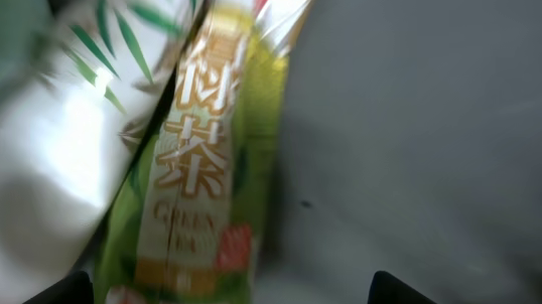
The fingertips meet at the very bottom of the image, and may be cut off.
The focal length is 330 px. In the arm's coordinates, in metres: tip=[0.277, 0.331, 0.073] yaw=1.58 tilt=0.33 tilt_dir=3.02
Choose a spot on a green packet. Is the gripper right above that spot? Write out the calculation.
Green packet: pixel (177, 258)
Where the gripper would land: (221, 289)
Offset right in the picture: about -0.013 m
Offset up in the picture: about 0.011 m
Picture right, in the arm's axes = (cos(yaw), sin(yaw)) = (cos(1.58), sin(1.58)) = (-0.009, 1.000)
Picture up, in the arm's axes = (-sin(yaw), cos(yaw)) = (-1.000, -0.009)
Move = offset right * picture right + offset up * picture up = -0.013 * (-0.009, 1.000) + 0.011 * (-1.000, -0.009) = (-0.011, -0.013) m
Target = tip + move = (0.277, 0.331) + (-0.011, -0.013) = (0.266, 0.318) m
Distance to move = sqrt((-0.011)^2 + (-0.013)^2) = 0.017 m
Lined up (within 0.02 m)? 0.017 < 0.02, so yes
